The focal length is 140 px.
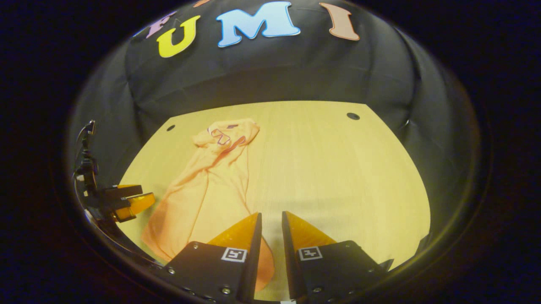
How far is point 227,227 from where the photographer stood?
208 millimetres

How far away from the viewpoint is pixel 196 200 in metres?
0.25

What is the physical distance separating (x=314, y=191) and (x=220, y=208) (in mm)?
191

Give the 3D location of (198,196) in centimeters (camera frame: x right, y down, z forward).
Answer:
(-16.2, 10.2, 25.7)

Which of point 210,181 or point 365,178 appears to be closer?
point 365,178

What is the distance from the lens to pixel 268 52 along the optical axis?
15.95 inches

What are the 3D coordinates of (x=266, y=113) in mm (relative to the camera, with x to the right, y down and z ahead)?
(-21, -188, 514)

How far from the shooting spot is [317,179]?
26.9 cm

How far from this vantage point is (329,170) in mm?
281

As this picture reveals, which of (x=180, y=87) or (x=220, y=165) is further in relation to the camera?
(x=180, y=87)

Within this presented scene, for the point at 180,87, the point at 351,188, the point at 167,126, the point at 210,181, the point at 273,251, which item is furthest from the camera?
the point at 167,126

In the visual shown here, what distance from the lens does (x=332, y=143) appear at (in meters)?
0.34

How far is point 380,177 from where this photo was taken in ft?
0.78

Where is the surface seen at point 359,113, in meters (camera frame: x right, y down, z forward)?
(0.366, -0.200, 0.455)

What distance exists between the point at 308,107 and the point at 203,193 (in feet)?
1.71

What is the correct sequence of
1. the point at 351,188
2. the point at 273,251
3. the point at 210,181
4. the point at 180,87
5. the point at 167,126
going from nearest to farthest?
1. the point at 273,251
2. the point at 351,188
3. the point at 210,181
4. the point at 180,87
5. the point at 167,126

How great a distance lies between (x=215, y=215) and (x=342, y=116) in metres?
0.54

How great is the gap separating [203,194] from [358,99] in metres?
0.75

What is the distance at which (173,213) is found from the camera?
22.0 centimetres

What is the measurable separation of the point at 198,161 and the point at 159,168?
0.21 metres

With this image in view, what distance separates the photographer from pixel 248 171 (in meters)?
0.31

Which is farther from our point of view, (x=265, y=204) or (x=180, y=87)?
(x=180, y=87)

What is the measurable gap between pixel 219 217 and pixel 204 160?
0.523ft
